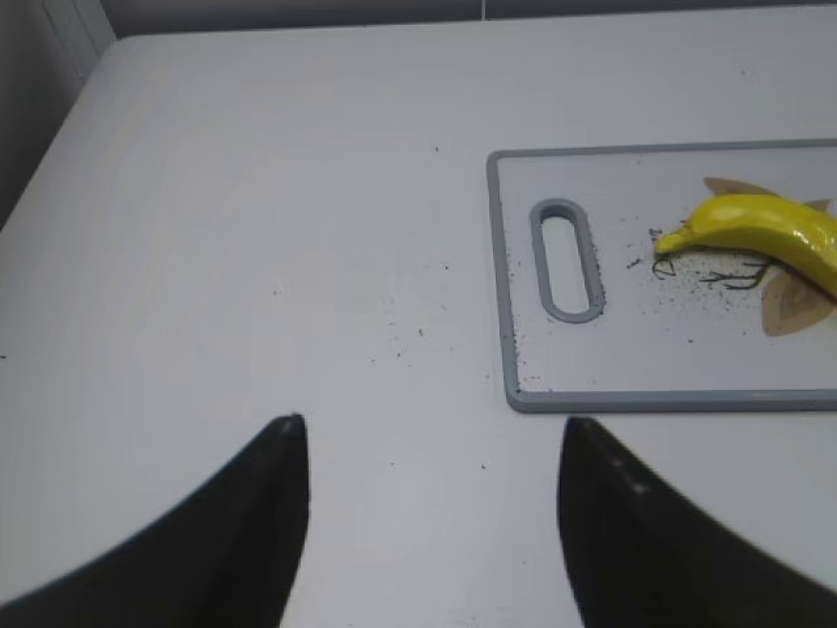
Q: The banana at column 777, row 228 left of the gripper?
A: No.
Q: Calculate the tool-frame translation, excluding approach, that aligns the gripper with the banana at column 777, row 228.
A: Right by 221 mm, then down by 31 mm.
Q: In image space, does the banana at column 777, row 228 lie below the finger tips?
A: No.
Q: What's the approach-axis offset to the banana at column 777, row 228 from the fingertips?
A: About 298 mm.
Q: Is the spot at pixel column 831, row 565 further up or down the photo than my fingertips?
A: Down.
